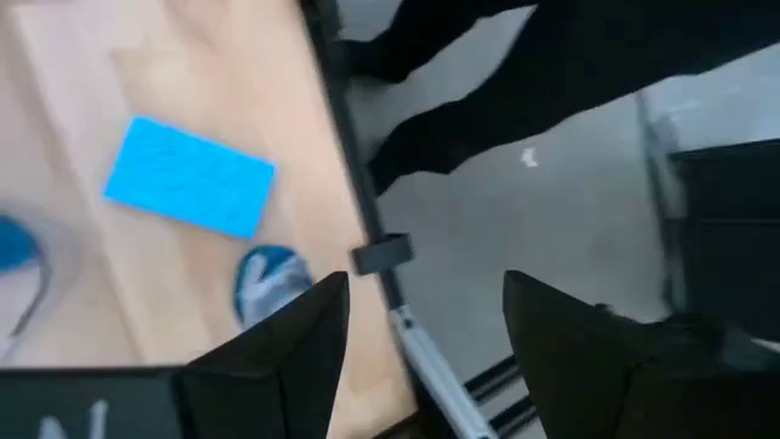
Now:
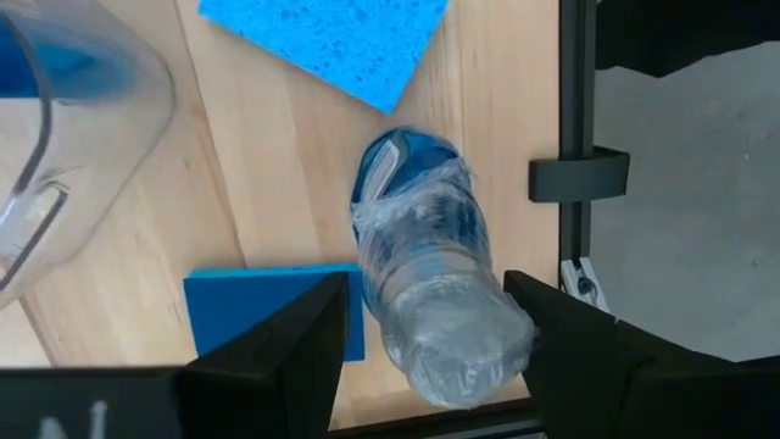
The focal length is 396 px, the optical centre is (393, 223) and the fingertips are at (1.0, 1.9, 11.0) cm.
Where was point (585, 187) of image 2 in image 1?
[388, 259]
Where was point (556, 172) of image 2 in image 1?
[369, 253]
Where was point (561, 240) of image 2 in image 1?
[385, 297]
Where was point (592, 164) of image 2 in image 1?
[387, 244]
